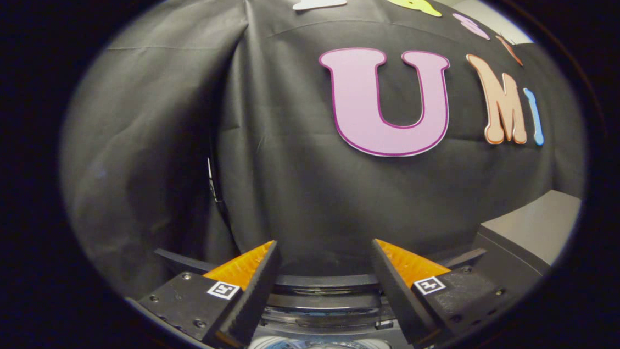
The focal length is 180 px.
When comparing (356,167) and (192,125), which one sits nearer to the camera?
(192,125)

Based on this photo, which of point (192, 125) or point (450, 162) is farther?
point (450, 162)

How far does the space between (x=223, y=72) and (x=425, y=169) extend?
0.514 m

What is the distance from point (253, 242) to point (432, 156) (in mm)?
475

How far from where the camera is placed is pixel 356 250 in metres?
0.394

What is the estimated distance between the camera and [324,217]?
39.8cm

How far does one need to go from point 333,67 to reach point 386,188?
32.9 centimetres

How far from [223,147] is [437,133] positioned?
1.532 feet

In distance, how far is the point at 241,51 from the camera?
1.014 ft

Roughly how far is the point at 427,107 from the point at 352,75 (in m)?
0.182

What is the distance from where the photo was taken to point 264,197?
0.398 metres

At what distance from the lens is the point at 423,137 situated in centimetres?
32.3

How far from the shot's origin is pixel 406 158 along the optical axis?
0.343 metres

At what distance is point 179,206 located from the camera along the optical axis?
0.260 meters

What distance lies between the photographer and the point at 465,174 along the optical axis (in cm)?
31.5

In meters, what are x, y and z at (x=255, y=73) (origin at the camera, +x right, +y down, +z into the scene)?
(-0.133, -0.262, 0.338)

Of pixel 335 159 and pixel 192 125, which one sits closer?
pixel 192 125

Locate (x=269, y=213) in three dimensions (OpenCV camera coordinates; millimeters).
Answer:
(-96, 104, 406)

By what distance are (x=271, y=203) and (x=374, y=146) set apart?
0.270 m

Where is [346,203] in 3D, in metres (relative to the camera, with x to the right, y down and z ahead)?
(0.080, 0.072, 0.384)

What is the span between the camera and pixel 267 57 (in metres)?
0.331
